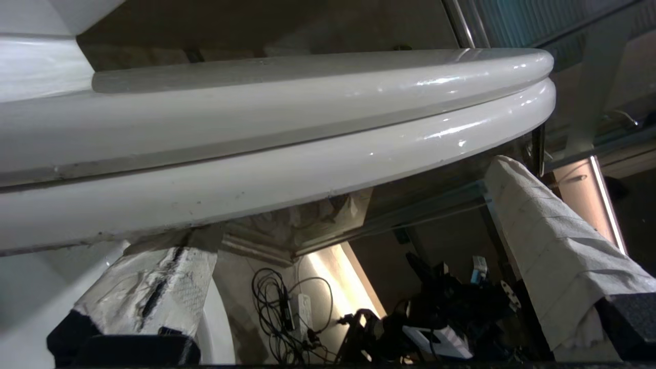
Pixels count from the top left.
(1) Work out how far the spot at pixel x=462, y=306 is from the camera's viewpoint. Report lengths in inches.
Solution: 25.4 in
